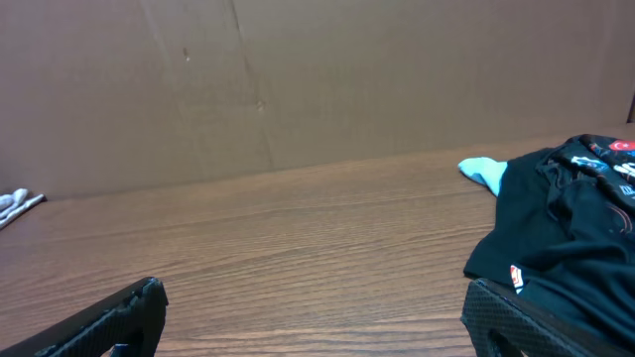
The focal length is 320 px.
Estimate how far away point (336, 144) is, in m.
0.61
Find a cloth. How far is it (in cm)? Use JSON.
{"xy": [481, 169], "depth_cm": 48.9}
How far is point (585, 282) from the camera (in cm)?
27.7
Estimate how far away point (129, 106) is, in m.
0.59
